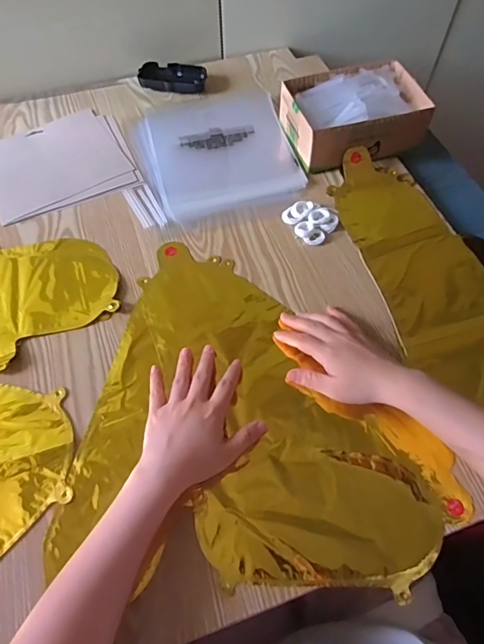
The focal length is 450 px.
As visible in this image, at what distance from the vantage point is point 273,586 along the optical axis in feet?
1.313

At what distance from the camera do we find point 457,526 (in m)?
0.423

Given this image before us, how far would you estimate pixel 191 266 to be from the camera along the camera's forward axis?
575mm

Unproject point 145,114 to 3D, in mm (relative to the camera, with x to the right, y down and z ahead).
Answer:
(-157, -338, 731)

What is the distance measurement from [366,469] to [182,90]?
2.138ft

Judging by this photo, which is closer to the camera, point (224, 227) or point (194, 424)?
point (194, 424)

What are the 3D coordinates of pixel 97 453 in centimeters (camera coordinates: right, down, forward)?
(-14.8, 13.6, 46.1)

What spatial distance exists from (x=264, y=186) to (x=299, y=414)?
0.341 meters

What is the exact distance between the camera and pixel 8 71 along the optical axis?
0.713m

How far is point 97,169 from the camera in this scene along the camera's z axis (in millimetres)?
669

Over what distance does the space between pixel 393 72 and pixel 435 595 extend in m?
0.727

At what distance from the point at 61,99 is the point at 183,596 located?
2.466ft

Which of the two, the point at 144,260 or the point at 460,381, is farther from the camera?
the point at 144,260

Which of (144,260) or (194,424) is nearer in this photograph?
(194,424)

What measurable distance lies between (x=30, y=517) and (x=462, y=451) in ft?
1.346

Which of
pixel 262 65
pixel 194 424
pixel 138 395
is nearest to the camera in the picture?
pixel 194 424

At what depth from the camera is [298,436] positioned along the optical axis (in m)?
0.465

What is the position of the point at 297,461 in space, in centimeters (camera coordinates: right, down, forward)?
(5.5, 14.0, 45.1)

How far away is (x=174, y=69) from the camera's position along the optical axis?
0.759m

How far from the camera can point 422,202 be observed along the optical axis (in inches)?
24.64

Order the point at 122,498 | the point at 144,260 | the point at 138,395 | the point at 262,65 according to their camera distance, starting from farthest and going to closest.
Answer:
the point at 262,65 > the point at 144,260 > the point at 138,395 > the point at 122,498

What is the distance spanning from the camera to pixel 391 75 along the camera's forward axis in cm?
66.4

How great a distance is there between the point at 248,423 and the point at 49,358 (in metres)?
0.242
